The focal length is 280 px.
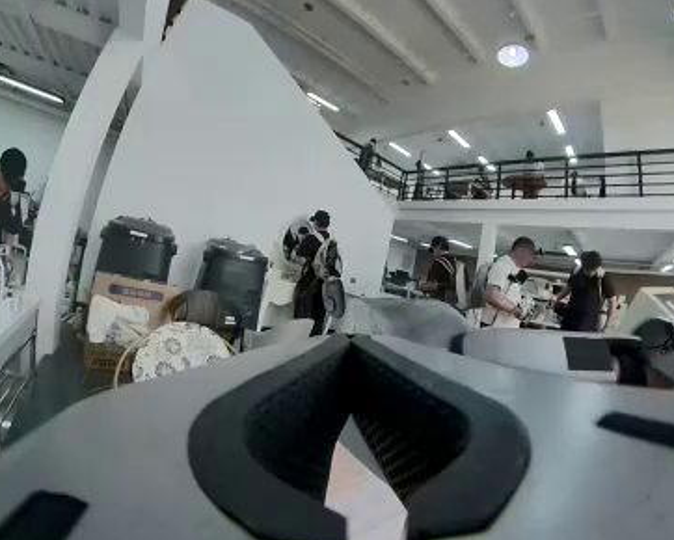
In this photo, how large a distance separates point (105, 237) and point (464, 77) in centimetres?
734.5

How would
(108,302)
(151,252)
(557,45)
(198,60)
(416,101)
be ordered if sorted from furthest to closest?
(416,101) → (557,45) → (198,60) → (151,252) → (108,302)

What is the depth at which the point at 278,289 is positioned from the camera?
317.9 centimetres

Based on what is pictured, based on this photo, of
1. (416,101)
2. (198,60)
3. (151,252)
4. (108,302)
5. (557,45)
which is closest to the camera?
(108,302)

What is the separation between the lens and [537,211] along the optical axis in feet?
13.927

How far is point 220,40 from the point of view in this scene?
2.318 meters

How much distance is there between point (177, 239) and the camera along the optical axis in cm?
259.8

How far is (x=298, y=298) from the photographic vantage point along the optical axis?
10.551ft

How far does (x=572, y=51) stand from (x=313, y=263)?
6.513 metres

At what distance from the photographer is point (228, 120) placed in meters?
2.628

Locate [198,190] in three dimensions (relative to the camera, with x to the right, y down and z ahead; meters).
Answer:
(-1.428, -0.759, 2.623)

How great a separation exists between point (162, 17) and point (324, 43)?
17.180ft

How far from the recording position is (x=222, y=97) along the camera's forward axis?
8.280ft

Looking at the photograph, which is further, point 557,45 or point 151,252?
point 557,45

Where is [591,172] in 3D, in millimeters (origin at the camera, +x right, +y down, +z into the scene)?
(5099, -1656, 4206)

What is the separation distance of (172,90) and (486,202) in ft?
17.788

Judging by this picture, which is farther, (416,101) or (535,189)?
(416,101)

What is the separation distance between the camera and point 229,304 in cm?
223.7

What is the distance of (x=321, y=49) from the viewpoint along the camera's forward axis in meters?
5.236

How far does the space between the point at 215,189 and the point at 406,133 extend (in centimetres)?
560.2

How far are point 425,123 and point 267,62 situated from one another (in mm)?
4753

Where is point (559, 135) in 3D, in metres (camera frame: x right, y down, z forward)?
(5.879, -3.211, 5.575)

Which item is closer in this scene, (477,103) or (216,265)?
(216,265)
